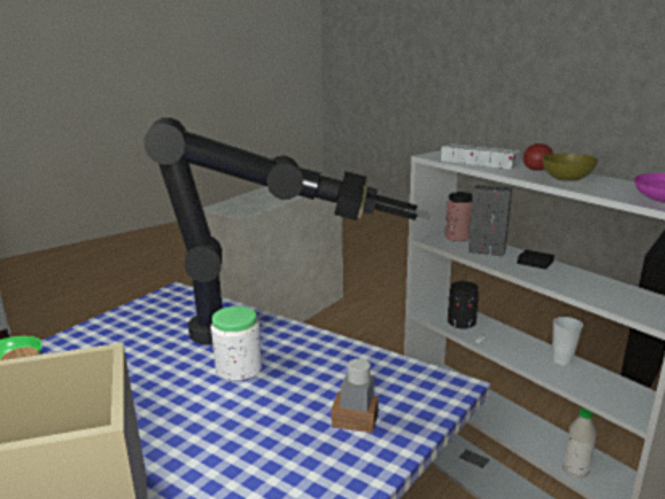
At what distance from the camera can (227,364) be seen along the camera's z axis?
3.629 feet

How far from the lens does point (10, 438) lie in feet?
2.601

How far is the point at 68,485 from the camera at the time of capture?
0.633 meters

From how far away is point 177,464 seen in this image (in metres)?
0.904

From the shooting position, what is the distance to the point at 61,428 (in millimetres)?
810

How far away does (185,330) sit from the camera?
1312 millimetres

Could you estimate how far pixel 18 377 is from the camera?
2.525 feet
